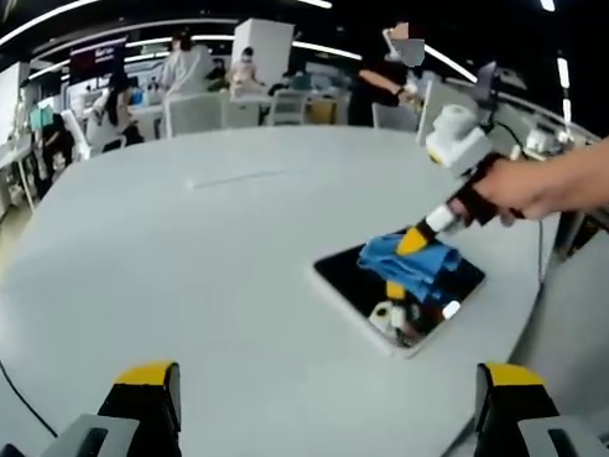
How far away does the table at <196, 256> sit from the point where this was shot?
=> 0.327 metres
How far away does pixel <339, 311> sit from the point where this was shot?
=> 0.268 metres
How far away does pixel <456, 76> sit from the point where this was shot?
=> 4.581 metres
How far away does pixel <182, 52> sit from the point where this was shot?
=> 1.754 metres
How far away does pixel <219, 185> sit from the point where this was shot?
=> 0.535 metres
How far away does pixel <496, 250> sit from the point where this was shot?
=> 0.407 metres
